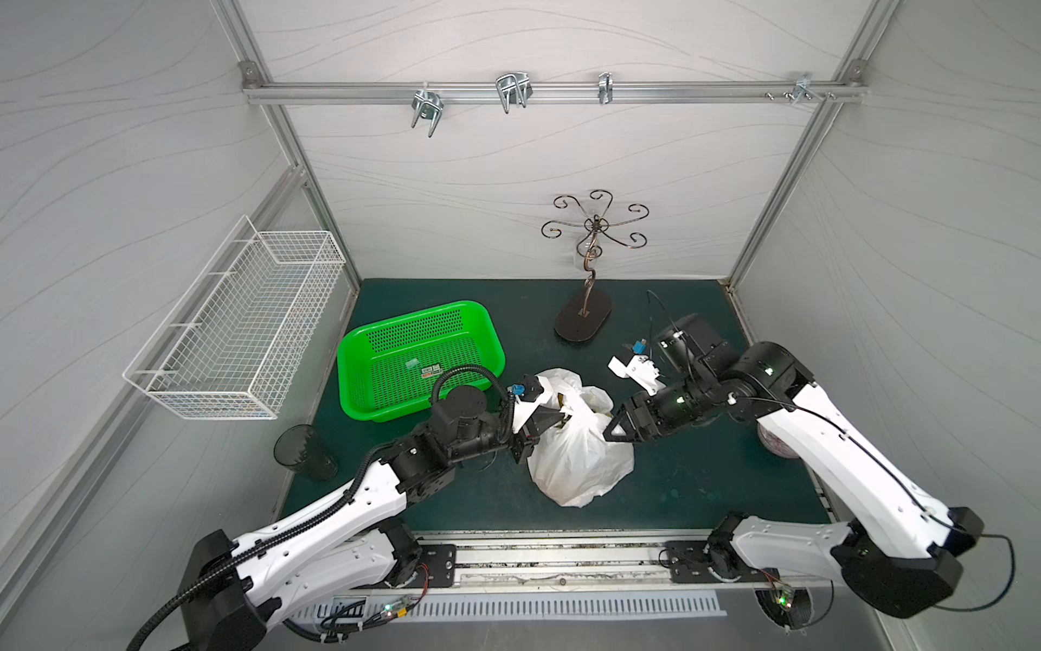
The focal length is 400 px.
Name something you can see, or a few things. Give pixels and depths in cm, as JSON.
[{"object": "bronze scroll hanger stand", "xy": [584, 314], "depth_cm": 113.1}]
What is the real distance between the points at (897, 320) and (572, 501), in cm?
69.4
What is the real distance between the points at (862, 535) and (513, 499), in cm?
57.4
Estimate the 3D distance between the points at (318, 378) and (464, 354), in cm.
38.3
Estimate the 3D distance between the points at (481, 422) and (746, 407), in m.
0.333
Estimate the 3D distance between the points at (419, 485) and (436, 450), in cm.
5.2
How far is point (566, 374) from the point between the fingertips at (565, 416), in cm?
8.5
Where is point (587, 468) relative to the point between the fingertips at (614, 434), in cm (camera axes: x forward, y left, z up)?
4.1, 3.8, -7.0
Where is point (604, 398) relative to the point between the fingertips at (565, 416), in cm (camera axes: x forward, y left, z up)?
5.1, -7.7, 2.0
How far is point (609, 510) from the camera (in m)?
0.823
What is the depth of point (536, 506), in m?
0.823
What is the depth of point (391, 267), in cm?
121.2
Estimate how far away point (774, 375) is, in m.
0.444
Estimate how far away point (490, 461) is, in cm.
88.2
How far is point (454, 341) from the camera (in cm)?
109.0
